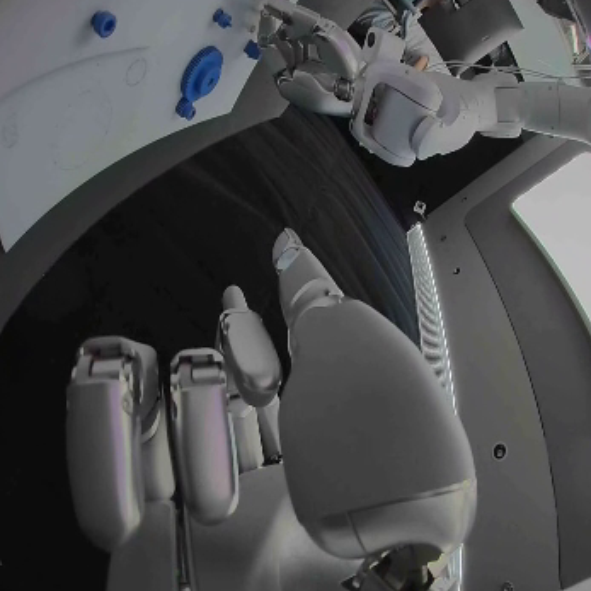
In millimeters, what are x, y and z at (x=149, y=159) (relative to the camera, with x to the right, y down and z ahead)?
(-204, -158, 268)

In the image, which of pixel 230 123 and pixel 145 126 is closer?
pixel 145 126

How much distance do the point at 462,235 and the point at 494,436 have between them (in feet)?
5.62

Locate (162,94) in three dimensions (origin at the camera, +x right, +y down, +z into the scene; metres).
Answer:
(-0.142, -0.178, 0.193)

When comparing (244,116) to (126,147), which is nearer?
(126,147)

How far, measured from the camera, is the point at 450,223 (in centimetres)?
227.3

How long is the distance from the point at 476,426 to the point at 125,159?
5.325 feet

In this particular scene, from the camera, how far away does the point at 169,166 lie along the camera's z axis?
1.087 ft

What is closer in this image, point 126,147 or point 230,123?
point 126,147

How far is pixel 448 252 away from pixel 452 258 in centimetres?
8.6

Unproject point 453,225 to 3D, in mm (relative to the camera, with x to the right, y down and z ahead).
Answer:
(1762, -673, 2191)

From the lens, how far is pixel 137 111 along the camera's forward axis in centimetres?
17.5

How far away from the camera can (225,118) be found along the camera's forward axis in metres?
0.40

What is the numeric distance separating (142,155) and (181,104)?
76 millimetres

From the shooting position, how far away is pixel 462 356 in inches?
51.66

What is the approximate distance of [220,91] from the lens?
0.963 feet

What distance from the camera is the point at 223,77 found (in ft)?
0.90

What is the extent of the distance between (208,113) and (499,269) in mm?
2116

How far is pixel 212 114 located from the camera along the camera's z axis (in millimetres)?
326

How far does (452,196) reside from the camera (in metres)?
2.53

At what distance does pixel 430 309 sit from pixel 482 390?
2.775 ft
